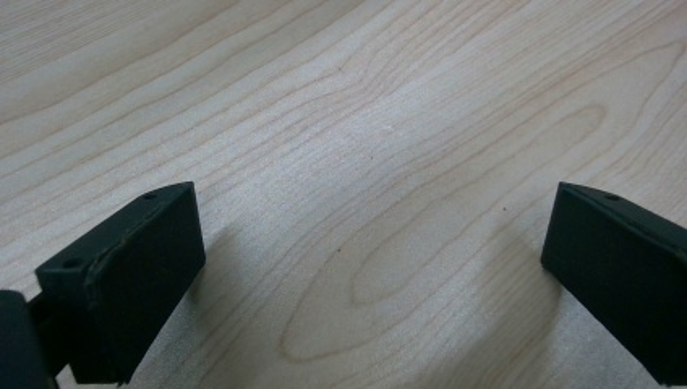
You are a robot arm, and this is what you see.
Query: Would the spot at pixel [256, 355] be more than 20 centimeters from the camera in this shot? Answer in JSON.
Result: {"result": false}
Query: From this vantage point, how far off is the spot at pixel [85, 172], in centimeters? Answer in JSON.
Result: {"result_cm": 10.0}
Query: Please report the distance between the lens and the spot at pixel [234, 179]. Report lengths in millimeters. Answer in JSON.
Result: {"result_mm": 99}
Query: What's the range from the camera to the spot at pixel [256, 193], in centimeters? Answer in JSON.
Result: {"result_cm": 9.8}
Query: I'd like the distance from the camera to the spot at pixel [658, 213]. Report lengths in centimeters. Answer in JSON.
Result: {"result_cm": 9.6}
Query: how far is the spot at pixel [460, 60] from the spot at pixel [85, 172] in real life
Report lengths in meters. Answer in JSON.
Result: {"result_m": 0.122}
